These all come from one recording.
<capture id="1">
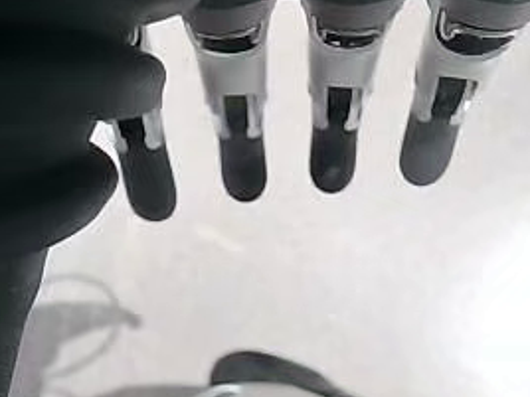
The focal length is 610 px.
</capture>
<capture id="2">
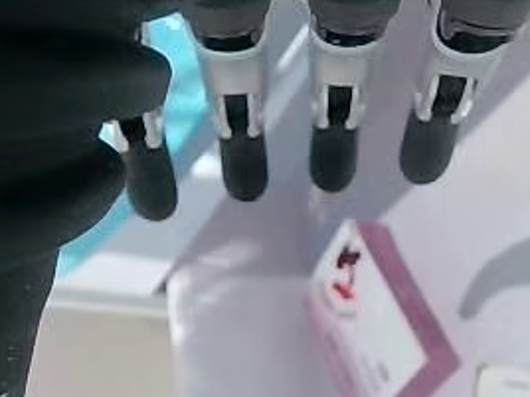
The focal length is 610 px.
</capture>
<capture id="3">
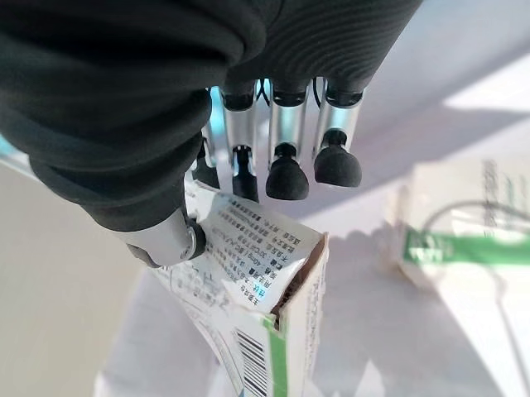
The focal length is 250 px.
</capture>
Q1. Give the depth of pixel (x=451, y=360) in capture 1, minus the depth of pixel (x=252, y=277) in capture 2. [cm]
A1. 11.6 cm

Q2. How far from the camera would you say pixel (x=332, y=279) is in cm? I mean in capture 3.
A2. about 21.2 cm

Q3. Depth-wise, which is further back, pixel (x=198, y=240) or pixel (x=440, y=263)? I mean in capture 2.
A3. pixel (x=198, y=240)

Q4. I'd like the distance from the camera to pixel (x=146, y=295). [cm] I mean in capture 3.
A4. about 27.0 cm

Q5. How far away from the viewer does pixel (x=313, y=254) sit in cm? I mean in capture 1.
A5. about 55.0 cm

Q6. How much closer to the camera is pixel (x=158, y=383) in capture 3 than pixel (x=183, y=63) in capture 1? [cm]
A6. 35.4 cm

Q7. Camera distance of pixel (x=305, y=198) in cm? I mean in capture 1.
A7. about 56.0 cm

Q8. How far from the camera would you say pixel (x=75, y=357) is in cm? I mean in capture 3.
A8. about 42.2 cm

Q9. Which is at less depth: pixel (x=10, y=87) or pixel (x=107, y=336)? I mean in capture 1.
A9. pixel (x=10, y=87)

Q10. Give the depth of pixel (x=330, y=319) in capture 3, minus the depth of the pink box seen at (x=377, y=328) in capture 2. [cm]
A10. -13.1 cm

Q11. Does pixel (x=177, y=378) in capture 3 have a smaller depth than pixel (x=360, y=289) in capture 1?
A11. yep

